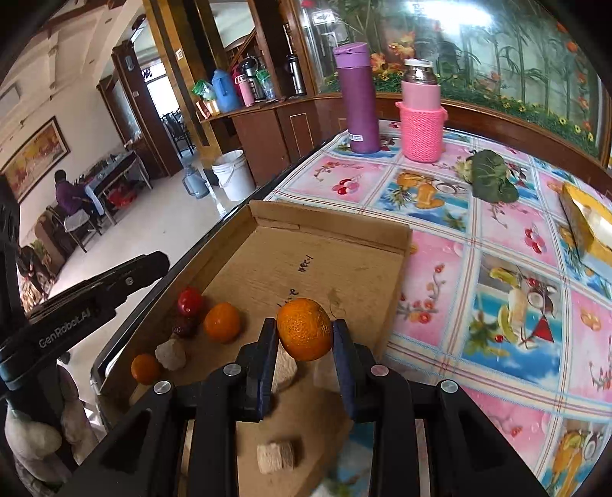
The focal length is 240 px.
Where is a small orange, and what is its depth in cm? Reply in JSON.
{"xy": [305, 330], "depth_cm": 10.8}
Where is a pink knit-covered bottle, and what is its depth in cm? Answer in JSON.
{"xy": [421, 110], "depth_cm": 27.8}
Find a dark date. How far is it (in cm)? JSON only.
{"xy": [184, 327], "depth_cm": 20.7}
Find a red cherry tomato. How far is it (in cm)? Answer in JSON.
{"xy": [190, 301], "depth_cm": 21.6}
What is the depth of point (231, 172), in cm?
171.2
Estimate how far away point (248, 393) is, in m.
0.070
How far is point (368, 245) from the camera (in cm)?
24.3
